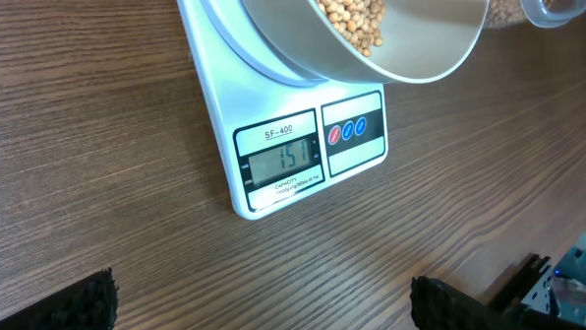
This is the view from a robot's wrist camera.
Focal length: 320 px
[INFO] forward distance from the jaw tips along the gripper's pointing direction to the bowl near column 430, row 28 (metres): 0.154
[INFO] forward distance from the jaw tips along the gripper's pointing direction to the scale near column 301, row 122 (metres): 0.142
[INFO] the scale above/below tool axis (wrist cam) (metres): up: 0.010
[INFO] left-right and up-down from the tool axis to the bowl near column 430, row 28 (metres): right: 0.102 / up: 0.069
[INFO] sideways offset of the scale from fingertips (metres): right: 0.020
